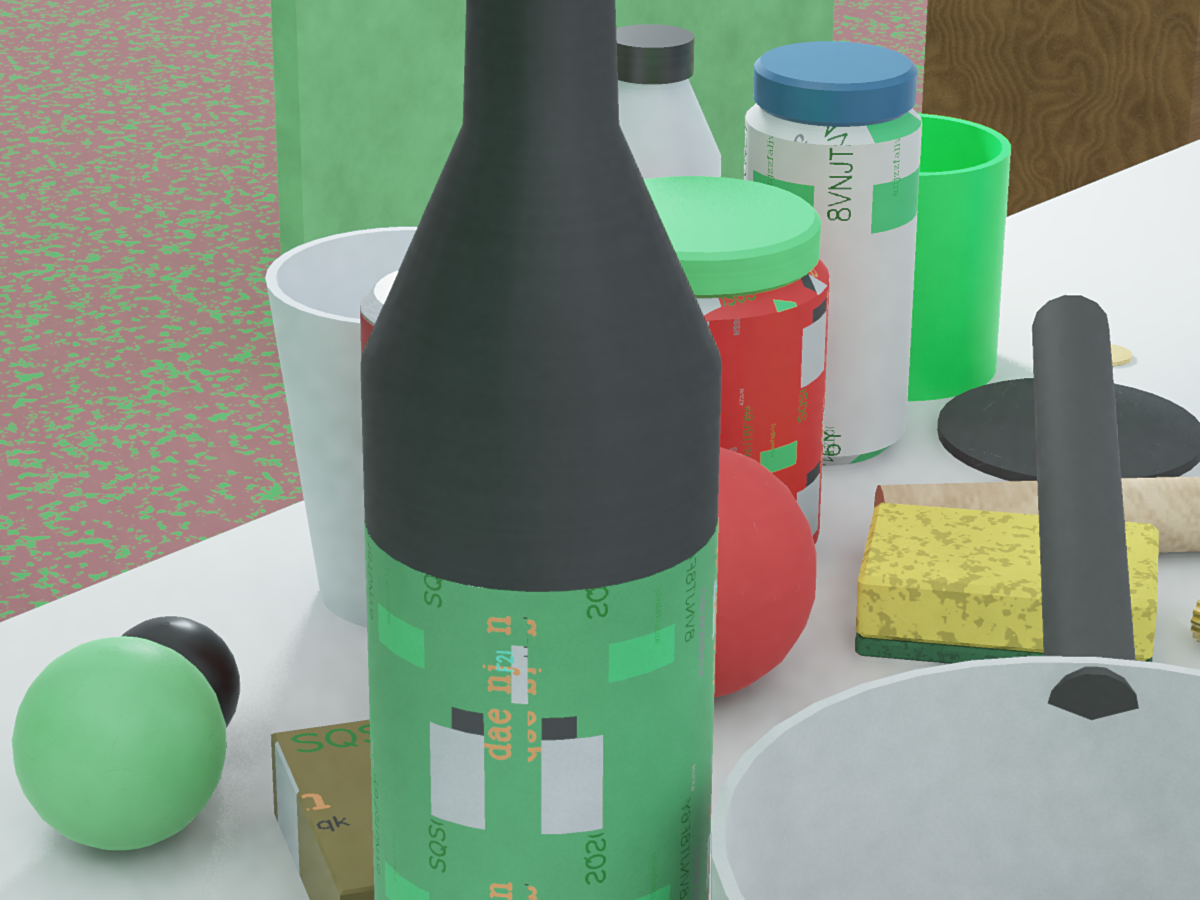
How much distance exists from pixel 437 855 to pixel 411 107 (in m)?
2.279

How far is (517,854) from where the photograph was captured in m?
0.625

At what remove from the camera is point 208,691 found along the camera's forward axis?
0.785 metres

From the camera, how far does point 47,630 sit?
91.2 centimetres

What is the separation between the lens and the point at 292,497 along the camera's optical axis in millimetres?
2622

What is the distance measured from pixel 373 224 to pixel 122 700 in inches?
83.86

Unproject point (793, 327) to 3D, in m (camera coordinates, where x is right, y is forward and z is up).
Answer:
(0.060, 0.910, 0.038)

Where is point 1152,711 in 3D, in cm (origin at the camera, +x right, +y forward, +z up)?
(13.0, 69.3, -6.1)

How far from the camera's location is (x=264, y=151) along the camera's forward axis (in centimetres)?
354.4

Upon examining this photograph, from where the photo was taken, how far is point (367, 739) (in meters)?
0.796

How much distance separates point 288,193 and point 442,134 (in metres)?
0.188

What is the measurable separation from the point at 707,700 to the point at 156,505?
2.008 meters

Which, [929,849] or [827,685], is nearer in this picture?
[929,849]

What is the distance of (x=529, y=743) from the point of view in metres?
0.614

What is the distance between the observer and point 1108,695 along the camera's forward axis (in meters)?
0.692

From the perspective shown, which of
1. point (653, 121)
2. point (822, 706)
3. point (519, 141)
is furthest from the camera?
point (653, 121)

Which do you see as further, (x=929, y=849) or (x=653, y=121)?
(x=653, y=121)
